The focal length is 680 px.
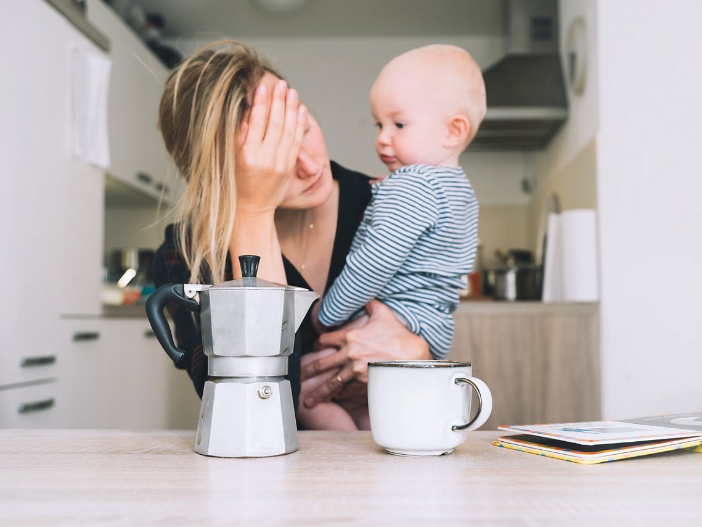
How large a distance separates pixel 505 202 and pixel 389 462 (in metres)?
2.98

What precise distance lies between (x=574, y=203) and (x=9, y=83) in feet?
5.70

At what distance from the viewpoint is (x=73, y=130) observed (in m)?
2.13

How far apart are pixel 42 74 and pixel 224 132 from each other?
122cm

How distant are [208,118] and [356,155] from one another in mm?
2560

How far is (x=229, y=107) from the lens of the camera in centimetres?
101

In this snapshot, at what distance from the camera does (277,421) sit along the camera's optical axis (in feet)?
2.14

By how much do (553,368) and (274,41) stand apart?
2409 mm

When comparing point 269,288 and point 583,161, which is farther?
point 583,161

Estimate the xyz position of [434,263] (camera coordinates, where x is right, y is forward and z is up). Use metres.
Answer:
(0.14, 1.13, 0.00)

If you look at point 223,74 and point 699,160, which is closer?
point 223,74

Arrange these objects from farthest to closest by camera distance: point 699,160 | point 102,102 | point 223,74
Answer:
1. point 102,102
2. point 699,160
3. point 223,74

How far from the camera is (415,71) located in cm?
124

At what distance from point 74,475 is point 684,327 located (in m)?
1.41

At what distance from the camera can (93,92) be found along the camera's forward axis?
224cm

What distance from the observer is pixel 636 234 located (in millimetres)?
1660

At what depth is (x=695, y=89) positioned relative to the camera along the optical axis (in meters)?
1.57

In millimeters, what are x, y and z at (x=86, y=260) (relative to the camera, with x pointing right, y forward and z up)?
(-870, 2224, 11)

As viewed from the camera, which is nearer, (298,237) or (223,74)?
(223,74)

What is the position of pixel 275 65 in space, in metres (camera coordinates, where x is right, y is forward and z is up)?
(-0.14, 1.27, 0.37)

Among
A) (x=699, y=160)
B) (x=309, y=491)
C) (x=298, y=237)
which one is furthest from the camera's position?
(x=699, y=160)

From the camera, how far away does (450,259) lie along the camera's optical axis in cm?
115

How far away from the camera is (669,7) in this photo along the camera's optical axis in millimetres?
1641
